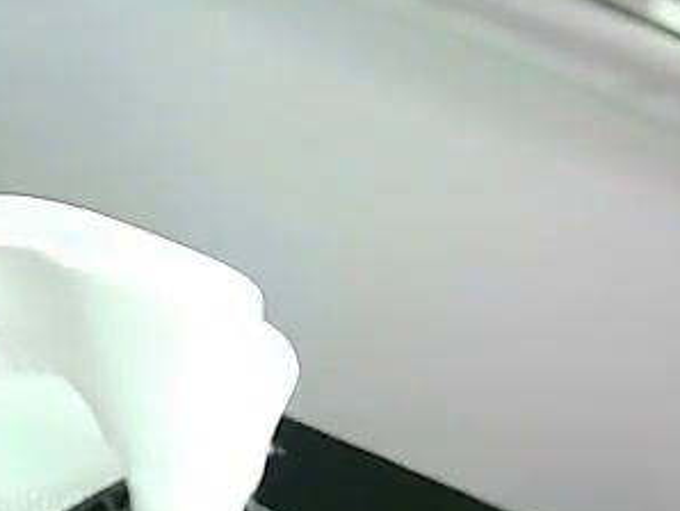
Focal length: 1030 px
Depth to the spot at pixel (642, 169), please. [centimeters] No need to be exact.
Roughly 40 cm from the viewpoint.

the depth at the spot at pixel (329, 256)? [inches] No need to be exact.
Somewhere near 18 in.

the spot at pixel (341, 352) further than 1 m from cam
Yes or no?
no

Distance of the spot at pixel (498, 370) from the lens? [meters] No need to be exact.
I'd say 0.48 m.

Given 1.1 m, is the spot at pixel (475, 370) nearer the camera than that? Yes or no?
yes

